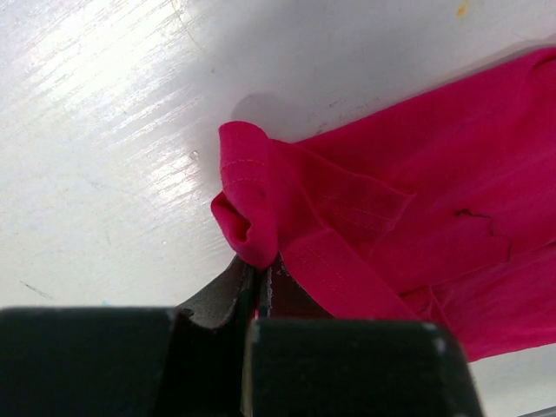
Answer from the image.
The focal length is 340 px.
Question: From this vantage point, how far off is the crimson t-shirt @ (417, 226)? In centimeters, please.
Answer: 16.1 cm

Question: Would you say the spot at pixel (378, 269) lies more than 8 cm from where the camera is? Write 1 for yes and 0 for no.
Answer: 1

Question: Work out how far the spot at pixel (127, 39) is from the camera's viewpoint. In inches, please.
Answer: 4.3 in

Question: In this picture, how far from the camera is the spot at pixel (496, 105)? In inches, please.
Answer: 5.1 in

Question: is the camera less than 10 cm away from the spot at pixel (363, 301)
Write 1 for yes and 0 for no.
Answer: 0

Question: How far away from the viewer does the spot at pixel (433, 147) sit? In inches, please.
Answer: 5.4 in

